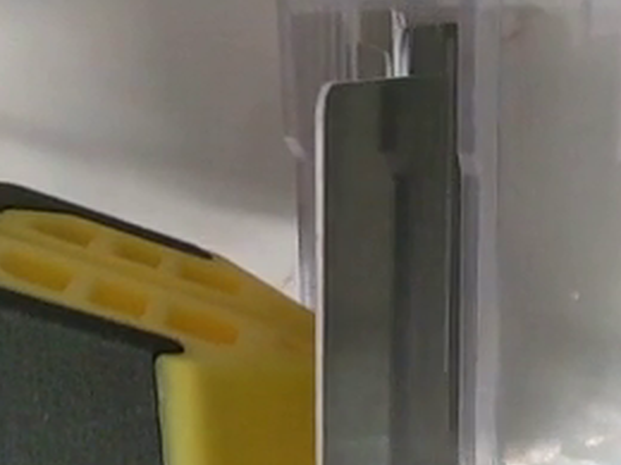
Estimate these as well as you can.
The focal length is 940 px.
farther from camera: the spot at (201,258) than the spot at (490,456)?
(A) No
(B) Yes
A
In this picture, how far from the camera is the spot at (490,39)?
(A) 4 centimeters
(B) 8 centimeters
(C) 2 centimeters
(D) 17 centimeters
D
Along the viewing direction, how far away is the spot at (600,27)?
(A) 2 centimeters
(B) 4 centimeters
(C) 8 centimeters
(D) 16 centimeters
D
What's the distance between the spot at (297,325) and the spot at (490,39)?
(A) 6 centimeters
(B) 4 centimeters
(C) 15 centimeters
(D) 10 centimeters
A
